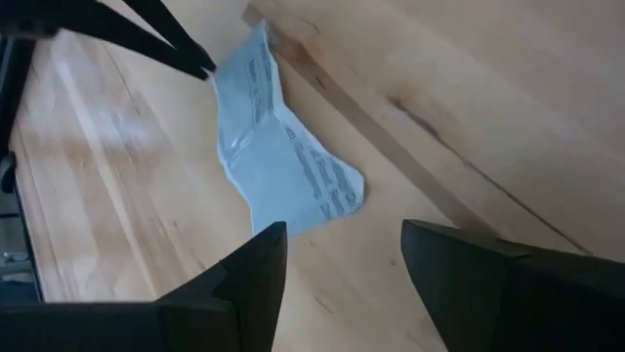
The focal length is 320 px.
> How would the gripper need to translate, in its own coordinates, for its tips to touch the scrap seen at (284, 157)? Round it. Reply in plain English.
2 centimetres to the left, 1 centimetre up and 5 centimetres forward to get there.
